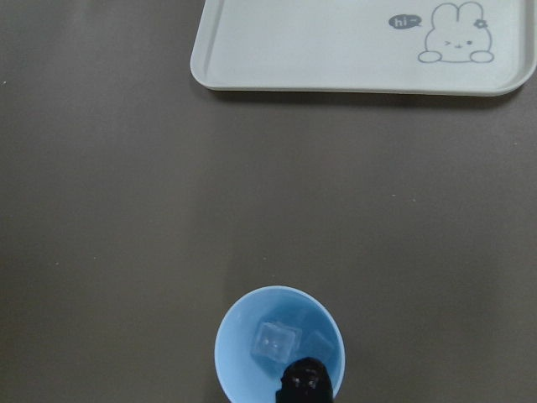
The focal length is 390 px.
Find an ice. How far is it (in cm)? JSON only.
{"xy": [277, 340], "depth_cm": 28.2}
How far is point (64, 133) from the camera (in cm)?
42.7
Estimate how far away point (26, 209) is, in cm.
41.0
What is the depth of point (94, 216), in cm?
38.5
